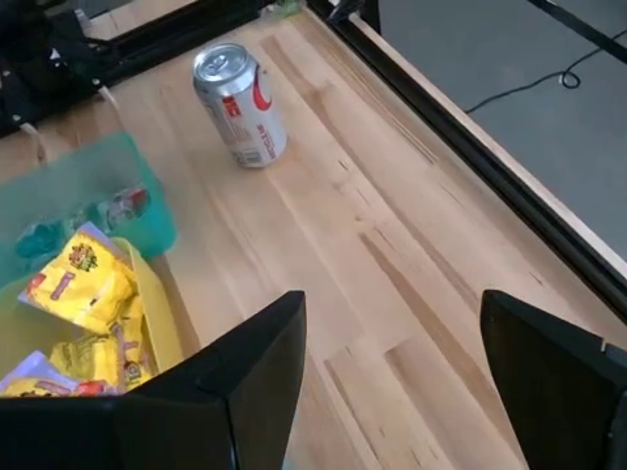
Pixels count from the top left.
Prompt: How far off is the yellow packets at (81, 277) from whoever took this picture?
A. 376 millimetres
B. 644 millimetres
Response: A

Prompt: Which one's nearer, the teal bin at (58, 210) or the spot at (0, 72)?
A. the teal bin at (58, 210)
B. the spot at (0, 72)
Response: A

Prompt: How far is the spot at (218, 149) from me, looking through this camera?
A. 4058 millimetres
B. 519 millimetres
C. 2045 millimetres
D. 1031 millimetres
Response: B

